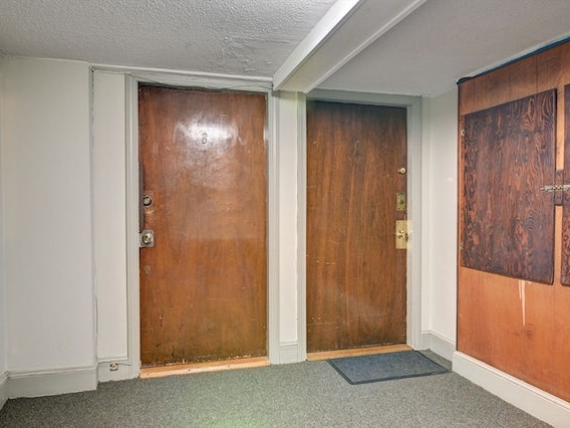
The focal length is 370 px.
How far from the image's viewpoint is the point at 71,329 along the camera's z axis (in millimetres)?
2448

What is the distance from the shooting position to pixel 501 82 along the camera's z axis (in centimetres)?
244

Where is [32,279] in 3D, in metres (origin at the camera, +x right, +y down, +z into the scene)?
(-1.63, 0.43, 2.38)

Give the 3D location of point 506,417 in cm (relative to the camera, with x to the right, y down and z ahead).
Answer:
(127, 117, 219)

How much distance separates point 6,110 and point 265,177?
1761 millimetres

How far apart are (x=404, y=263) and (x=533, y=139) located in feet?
4.72

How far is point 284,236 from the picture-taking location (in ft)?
9.55

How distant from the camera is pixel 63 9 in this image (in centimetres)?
175

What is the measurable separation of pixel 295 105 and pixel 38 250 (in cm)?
206

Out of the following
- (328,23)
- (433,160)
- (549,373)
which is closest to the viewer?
(328,23)

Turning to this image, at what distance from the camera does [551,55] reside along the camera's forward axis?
2131mm

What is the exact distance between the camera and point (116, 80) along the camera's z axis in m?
2.53

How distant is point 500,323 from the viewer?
2482 millimetres

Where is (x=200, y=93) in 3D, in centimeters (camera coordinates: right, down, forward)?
(-64, -90, 280)

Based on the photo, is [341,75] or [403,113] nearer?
[341,75]

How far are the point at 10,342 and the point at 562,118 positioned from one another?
11.7ft

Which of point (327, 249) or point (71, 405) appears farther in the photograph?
point (327, 249)

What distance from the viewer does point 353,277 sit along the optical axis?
3.18 meters

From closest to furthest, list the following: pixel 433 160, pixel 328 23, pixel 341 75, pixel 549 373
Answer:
pixel 328 23
pixel 549 373
pixel 341 75
pixel 433 160

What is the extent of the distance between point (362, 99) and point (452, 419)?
230 cm

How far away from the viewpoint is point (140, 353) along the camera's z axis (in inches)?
108

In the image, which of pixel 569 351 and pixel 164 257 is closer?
pixel 569 351

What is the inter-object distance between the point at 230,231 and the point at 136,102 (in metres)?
1.14
